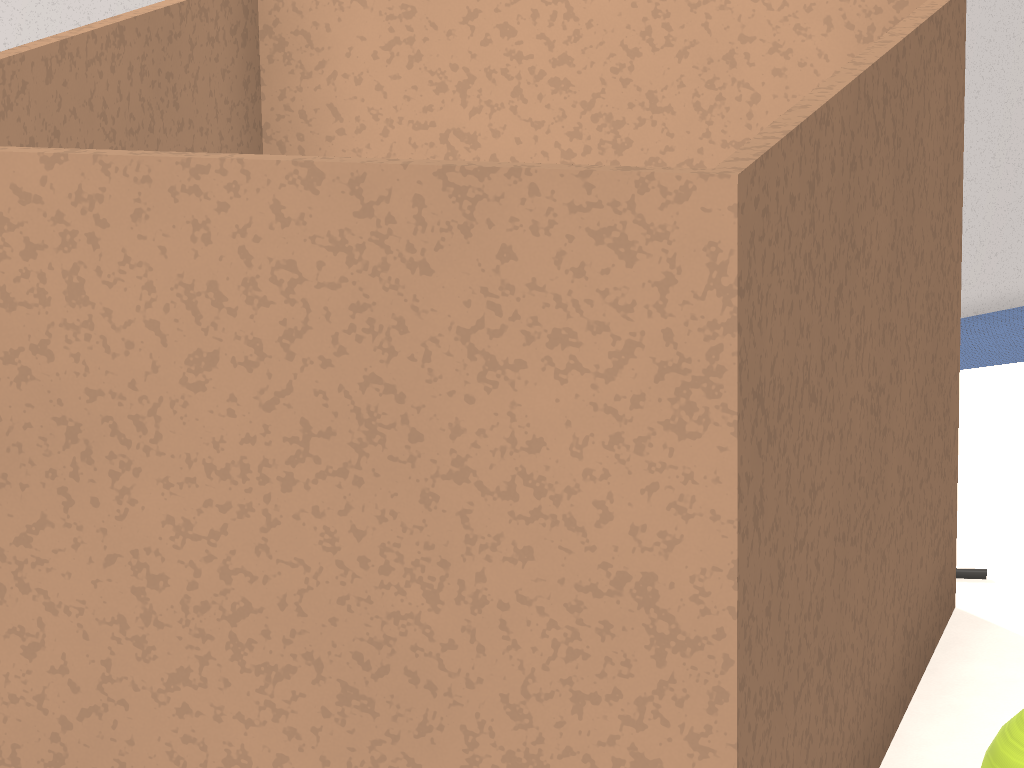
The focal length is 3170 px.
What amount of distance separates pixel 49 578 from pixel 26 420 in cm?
4.1

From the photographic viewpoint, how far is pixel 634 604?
0.749 meters

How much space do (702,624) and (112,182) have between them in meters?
0.176

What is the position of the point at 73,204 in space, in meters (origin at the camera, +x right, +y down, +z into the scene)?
(-0.106, -0.043, 0.765)

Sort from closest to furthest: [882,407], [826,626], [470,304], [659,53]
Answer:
1. [470,304]
2. [826,626]
3. [882,407]
4. [659,53]

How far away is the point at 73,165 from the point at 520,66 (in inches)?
14.72

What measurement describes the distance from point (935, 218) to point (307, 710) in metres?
0.340

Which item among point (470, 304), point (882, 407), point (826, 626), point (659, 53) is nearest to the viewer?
point (470, 304)

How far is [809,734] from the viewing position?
2.776 ft

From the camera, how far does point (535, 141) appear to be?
112.0 centimetres

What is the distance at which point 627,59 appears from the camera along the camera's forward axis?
1104 millimetres

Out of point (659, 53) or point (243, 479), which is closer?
point (243, 479)

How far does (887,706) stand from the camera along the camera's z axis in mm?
979

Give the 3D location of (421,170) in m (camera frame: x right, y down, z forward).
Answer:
(-0.021, -0.050, 0.738)

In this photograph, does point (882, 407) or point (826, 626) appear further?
point (882, 407)

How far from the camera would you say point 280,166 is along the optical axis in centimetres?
74.8

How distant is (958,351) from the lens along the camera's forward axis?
3.605 feet

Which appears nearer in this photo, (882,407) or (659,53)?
(882,407)

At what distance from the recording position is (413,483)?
75.7cm

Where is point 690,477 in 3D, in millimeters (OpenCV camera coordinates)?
(42, 22, 738)

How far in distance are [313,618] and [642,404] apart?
0.101 meters

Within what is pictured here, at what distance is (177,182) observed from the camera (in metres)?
0.756

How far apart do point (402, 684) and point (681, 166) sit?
37.9 cm
